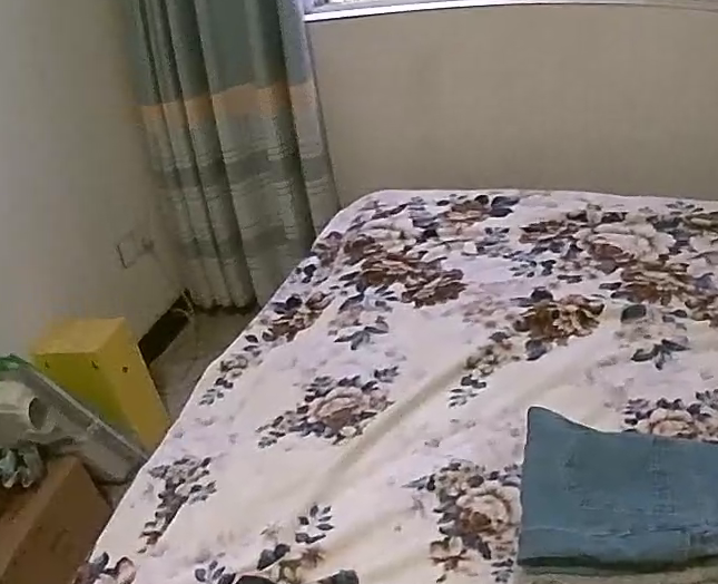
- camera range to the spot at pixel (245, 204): 2200mm.
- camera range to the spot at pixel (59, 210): 2004mm.
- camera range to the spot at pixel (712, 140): 1635mm.
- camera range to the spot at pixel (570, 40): 1686mm.
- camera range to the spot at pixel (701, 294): 1189mm.
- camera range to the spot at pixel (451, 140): 1974mm.
